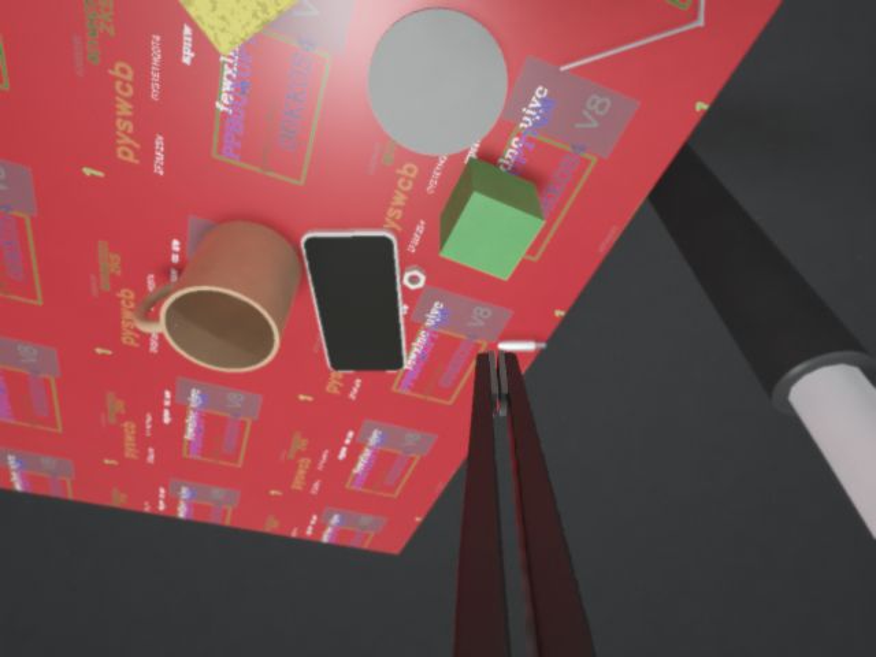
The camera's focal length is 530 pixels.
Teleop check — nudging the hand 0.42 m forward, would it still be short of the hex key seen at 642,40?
No
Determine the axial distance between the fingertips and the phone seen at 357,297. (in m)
0.234 m from the fingertips.
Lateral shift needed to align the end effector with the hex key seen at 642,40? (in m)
Around 0.099 m right.
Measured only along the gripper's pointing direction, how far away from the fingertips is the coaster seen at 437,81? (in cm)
Around 23.8 cm to go.
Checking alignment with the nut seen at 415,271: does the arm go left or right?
Easy: left.
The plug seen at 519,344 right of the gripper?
Yes
